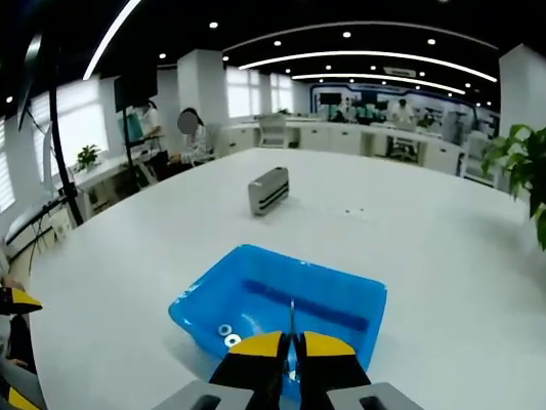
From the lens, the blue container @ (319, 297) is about 21cm away.
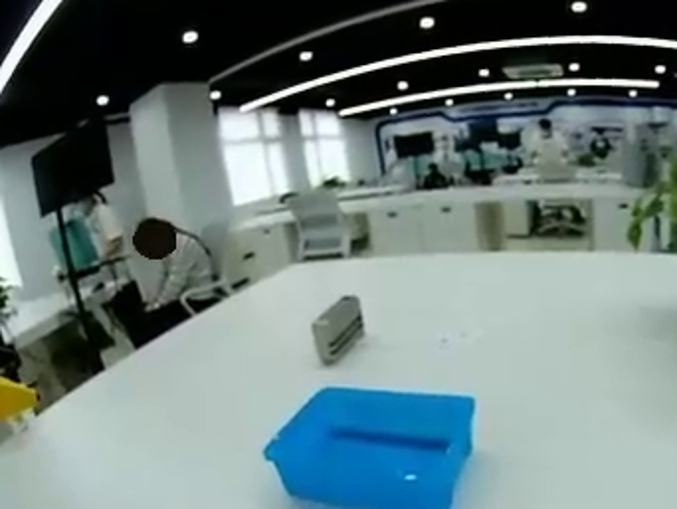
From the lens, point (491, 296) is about 76cm away.
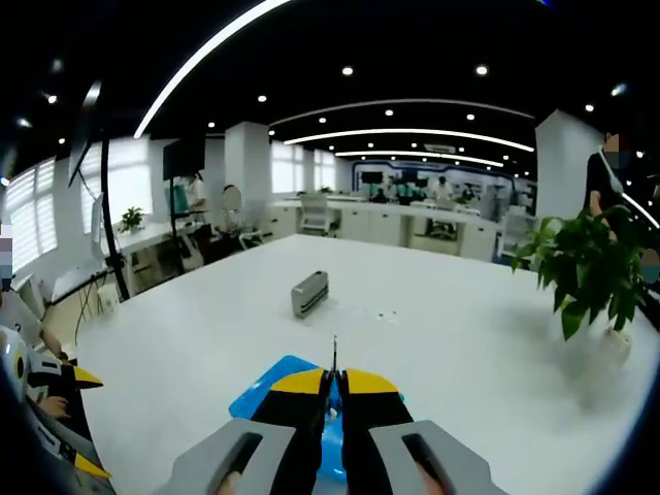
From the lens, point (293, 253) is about 89cm away.
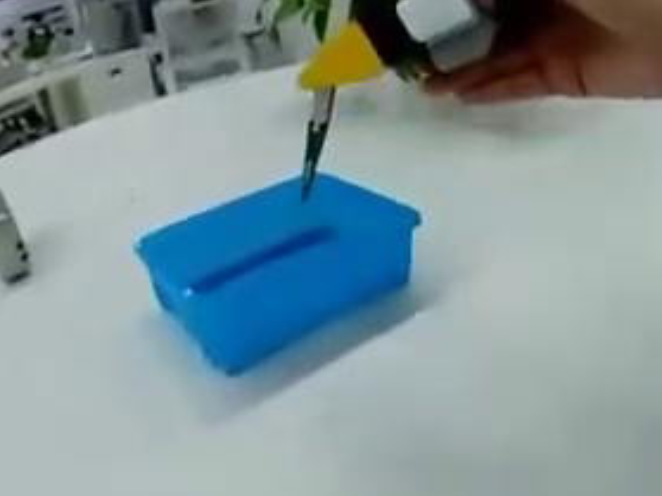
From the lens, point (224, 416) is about 26cm away.
